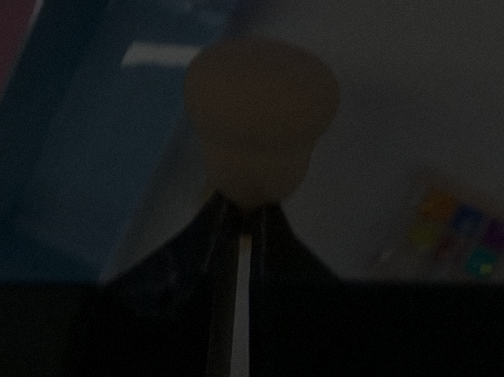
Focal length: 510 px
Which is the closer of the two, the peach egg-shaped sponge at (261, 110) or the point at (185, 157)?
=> the peach egg-shaped sponge at (261, 110)
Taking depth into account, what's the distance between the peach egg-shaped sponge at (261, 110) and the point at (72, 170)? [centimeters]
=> 19.3 centimeters
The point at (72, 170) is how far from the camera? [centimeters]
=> 29.1 centimeters
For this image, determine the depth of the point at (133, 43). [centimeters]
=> 27.5 centimeters
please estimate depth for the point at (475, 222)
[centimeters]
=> 28.8 centimeters
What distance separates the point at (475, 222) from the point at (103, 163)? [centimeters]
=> 21.3 centimeters
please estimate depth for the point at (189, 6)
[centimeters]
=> 27.0 centimeters
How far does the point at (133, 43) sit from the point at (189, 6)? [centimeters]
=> 3.6 centimeters
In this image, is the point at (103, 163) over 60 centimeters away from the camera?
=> no
